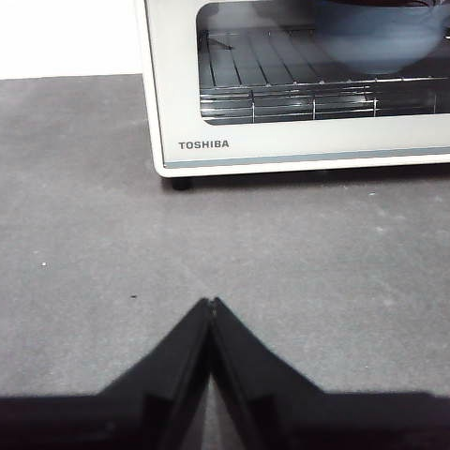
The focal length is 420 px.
<question>In the wrist cam view, is the oven seen at (340, 70) up or down from where the gripper points, and by how much? Use inches.</question>
<answer>Estimate: 2.7 inches up.</answer>
<question>distance left right from fingers to the oven seen at (340, 70)? Use inches.</question>
<answer>Best guess: 3.9 inches to the right.</answer>
<question>Measured only along the gripper's pointing direction, how far away from the fingertips is the oven seen at (340, 70)? Use inches.</question>
<answer>Roughly 9.5 inches ahead of the tips.</answer>
